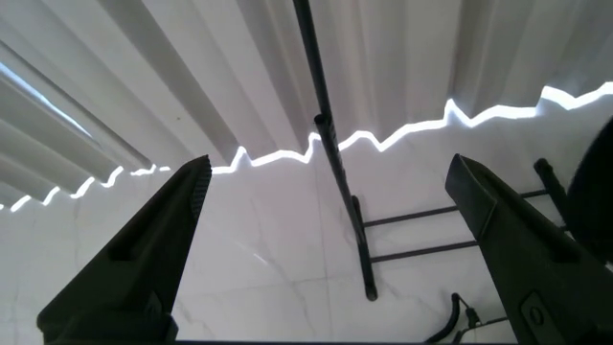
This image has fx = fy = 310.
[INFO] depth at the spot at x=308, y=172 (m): 1.35
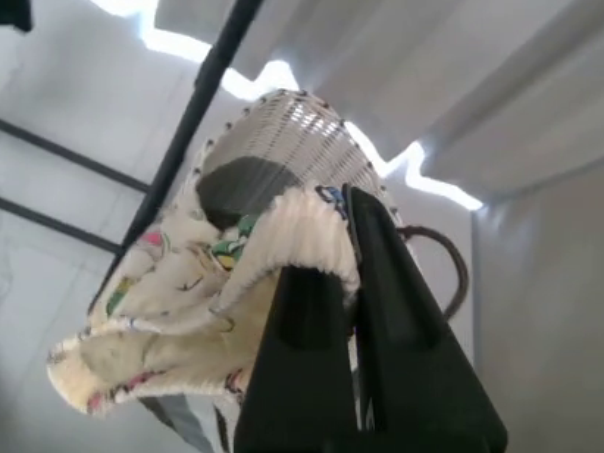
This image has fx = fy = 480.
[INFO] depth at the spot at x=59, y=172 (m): 0.89
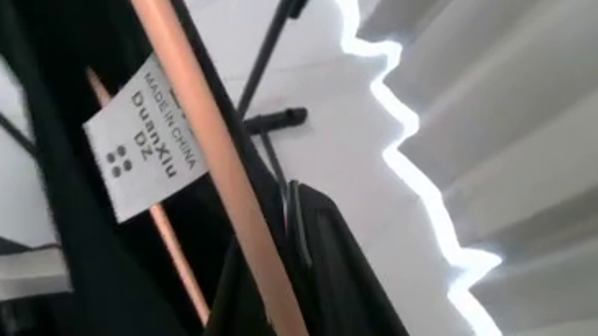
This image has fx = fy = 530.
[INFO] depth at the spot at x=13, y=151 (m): 1.12
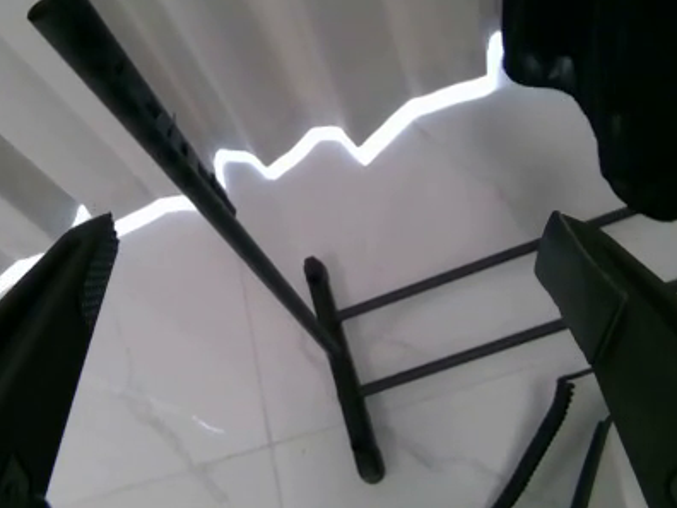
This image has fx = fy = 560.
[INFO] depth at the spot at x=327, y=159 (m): 1.13
